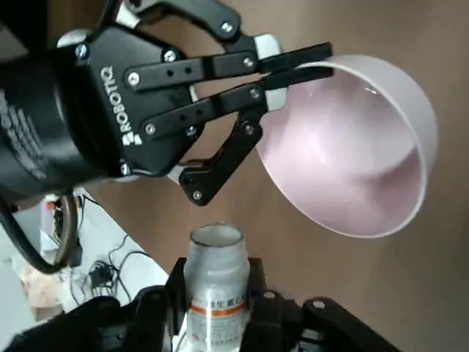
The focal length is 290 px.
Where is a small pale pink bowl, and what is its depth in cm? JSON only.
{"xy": [351, 147], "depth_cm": 20.5}
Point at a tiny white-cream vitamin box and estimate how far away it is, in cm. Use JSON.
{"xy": [215, 274], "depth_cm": 12.5}
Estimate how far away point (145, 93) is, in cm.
14.0
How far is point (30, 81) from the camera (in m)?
0.122
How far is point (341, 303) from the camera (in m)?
0.363
